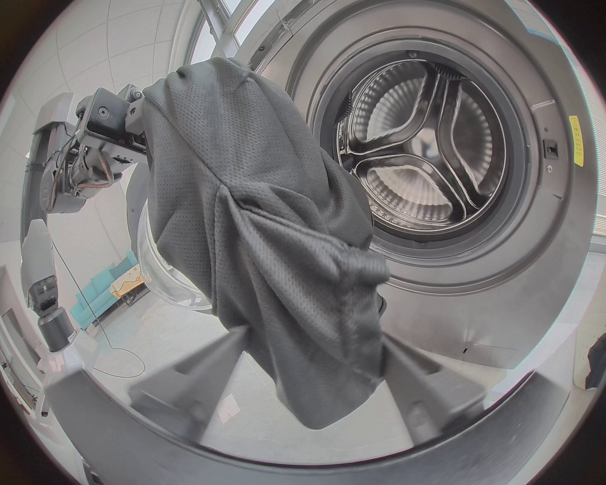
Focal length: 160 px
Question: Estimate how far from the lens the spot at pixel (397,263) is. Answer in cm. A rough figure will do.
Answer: 27 cm

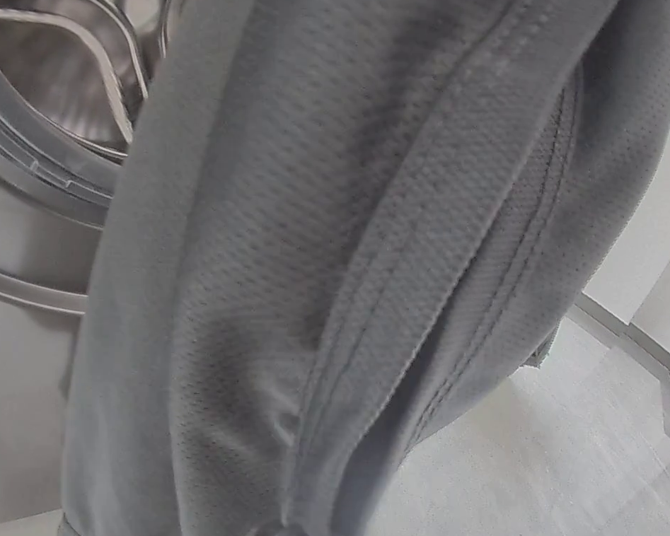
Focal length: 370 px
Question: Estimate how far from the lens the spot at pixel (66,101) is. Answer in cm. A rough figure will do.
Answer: 34 cm

